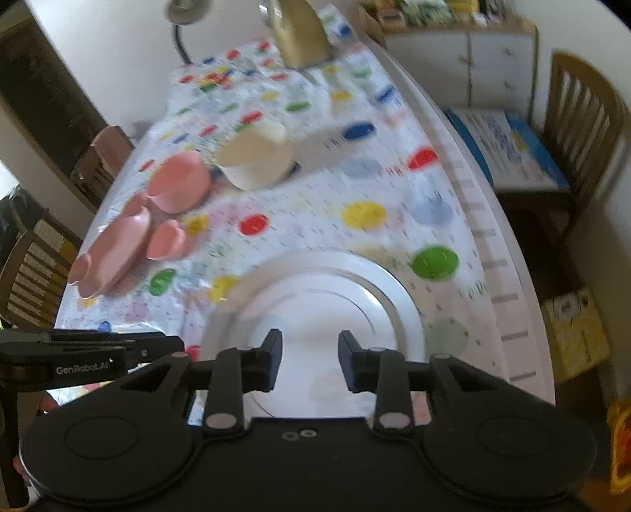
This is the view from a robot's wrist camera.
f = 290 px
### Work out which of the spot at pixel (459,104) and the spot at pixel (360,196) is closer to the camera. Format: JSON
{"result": "spot at pixel (360,196)"}

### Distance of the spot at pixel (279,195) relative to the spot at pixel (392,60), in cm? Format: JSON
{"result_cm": 50.5}

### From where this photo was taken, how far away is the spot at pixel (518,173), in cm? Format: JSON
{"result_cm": 64.2}

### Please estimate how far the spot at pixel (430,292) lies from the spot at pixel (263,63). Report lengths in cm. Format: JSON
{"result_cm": 87.4}

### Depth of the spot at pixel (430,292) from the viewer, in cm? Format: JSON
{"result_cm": 26.3}

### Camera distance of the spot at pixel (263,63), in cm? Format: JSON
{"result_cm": 75.6}

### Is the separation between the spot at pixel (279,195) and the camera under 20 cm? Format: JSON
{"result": false}

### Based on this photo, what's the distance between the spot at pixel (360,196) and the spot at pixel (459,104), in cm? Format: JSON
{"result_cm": 85.4}

